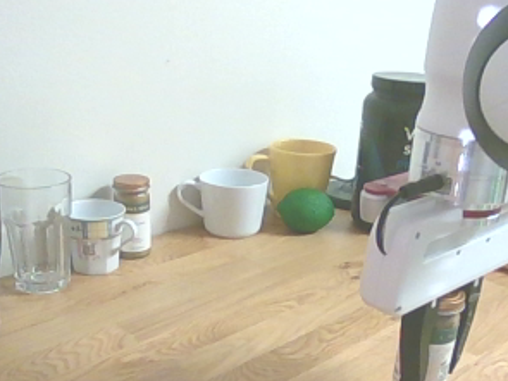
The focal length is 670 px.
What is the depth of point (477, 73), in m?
0.375
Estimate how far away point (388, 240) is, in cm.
48.6
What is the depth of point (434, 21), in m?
0.479
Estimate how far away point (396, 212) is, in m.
0.482
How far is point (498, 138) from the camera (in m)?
0.377
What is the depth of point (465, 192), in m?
0.495
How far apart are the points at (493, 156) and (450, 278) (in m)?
0.156
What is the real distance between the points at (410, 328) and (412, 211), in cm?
12.7
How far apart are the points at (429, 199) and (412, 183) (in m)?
0.026
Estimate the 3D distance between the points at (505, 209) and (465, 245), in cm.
6.0
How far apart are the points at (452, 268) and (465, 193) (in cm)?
6.6
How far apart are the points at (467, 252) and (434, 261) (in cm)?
4.6
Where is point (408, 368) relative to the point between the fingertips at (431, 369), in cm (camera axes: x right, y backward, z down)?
-2.5, 1.9, -0.4
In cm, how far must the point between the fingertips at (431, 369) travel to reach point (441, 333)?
3.5
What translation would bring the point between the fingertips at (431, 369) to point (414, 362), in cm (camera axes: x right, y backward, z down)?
-2.2, 2.7, -0.9
